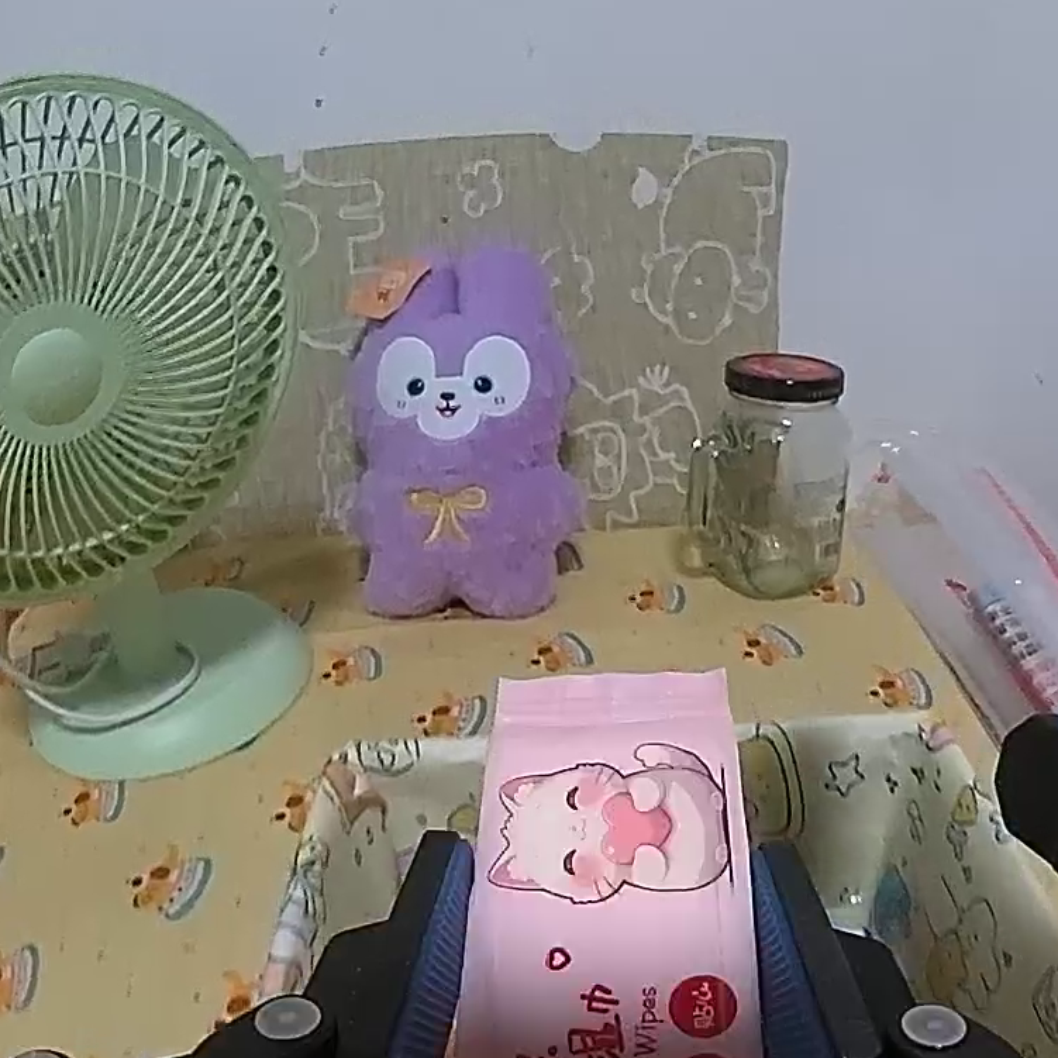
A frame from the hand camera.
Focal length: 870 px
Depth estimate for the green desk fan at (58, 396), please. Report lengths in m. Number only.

0.259

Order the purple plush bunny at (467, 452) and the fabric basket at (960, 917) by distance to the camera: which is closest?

fabric basket

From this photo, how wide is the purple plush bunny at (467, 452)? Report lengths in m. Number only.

0.128

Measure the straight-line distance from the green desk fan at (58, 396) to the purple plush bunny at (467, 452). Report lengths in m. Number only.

0.250

